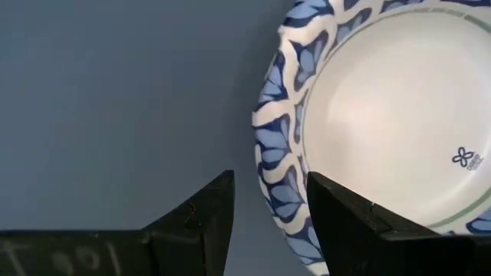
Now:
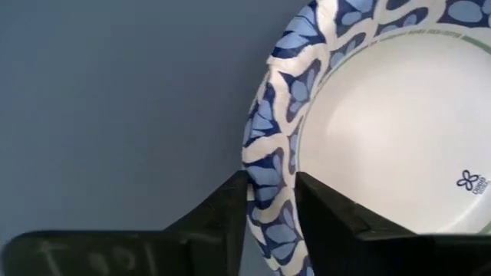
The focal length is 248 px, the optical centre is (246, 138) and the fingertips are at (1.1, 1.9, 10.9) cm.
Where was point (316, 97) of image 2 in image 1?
[321, 71]
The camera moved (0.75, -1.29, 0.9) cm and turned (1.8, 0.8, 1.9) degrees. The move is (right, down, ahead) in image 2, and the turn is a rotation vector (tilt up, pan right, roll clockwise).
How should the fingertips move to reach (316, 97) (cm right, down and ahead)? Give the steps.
In image 1: (321, 71)
Lens distortion: small
With the camera's turn undone = (321, 71) rotated by (-1.8, -0.8, -1.9) degrees = (315, 77)
Parallax in y = 77 - 97 = -20 px
Pixels from centre = 77 - 138 = -61 px
Depth = (focal length * move down - pixels from centre * move ahead) / parallax = (248 * (-1.29) - (-61) * 0.9) / (-20) = (-319.92 - (-54.9)) / (-20) = -265.02 / (-20) = 13.3 cm
Right of the camera = (x - centre x) * depth / focal length = (316 - 246) * 13.3 / 248 = 3.8 cm
Down from the camera = (y - centre y) * depth / focal length = (97 - 138) * 13.3 / 248 = -2.2 cm
Offset = (right, down, depth) - fingertips = (3.8, -2.2, 13.3) - (1.1, 1.9, 10.9) = (2.7, -4.1, 2.4) cm
Between the fingers? no
